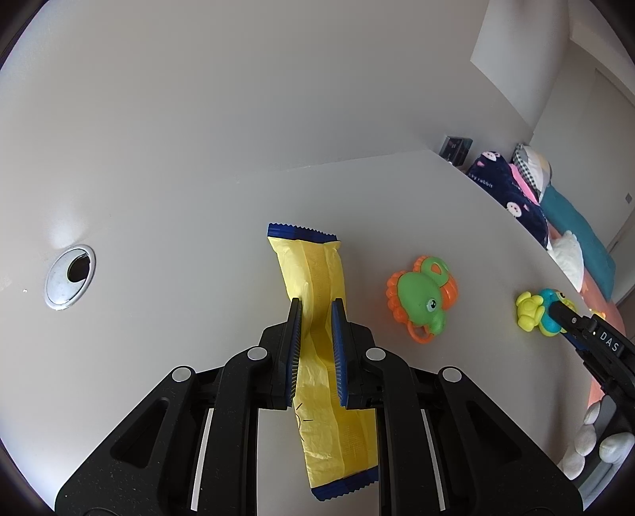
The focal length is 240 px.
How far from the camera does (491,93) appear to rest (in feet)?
1.37

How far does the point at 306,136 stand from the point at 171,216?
16.0cm

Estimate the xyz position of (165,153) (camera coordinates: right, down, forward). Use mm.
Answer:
(-126, -81, 160)

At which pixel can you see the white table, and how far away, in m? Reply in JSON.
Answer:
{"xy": [179, 318], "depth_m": 0.133}

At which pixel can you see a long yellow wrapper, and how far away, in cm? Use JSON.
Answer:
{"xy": [314, 274], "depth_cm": 12.2}

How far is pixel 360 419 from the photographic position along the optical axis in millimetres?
93

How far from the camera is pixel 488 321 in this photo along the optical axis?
7.08 inches

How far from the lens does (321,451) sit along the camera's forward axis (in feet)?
0.28

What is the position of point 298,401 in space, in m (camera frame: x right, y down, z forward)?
(-0.010, 0.070, 0.100)

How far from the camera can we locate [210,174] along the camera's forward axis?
0.20 meters

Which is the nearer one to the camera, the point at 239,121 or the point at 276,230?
the point at 276,230

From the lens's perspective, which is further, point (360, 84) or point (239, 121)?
point (360, 84)

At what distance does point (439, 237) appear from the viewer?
24.3 centimetres

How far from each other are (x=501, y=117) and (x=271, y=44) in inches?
33.68

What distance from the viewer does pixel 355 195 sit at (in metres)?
0.26

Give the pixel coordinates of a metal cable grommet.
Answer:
(70, 278)

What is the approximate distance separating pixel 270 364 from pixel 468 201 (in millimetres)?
371

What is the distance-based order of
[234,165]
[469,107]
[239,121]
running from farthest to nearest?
[469,107] > [234,165] > [239,121]

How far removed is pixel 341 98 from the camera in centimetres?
22.7

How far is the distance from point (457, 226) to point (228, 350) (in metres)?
0.28
